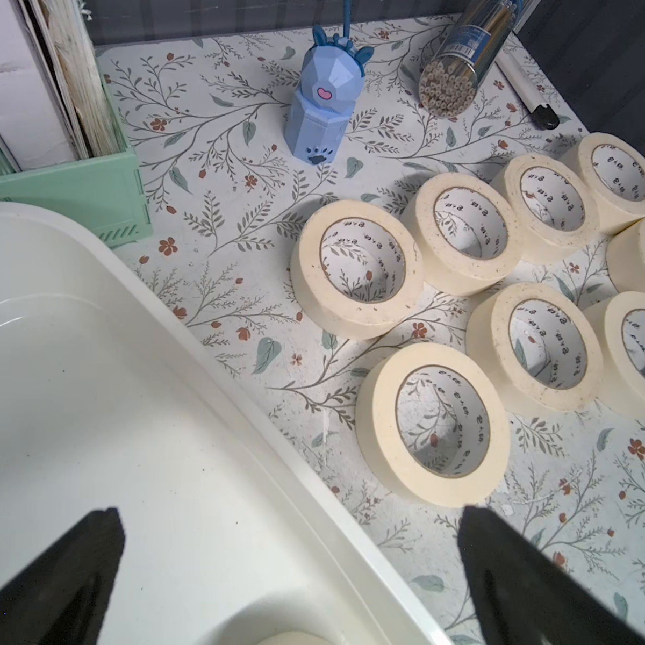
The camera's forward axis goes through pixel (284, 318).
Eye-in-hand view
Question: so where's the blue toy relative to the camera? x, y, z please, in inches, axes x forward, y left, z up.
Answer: (12.5, -1.6, 7.7)

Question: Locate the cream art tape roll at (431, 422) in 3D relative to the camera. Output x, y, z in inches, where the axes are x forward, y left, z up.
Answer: (12.4, -5.0, -3.2)

